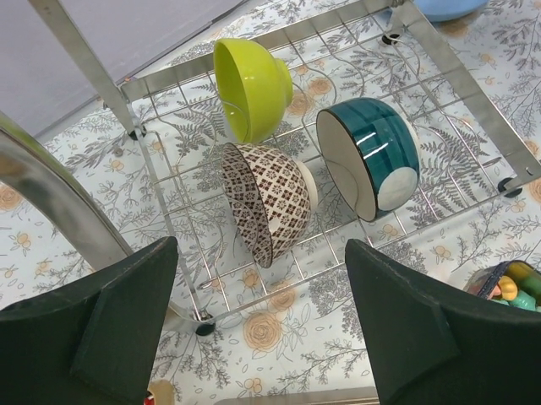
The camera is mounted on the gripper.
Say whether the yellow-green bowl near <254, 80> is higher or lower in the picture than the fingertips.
Higher.
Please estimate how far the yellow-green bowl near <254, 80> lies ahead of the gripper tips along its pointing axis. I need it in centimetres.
19.7 centimetres.
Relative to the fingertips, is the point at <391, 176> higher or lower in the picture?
Higher.
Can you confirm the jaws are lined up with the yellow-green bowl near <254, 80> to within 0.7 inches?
No.
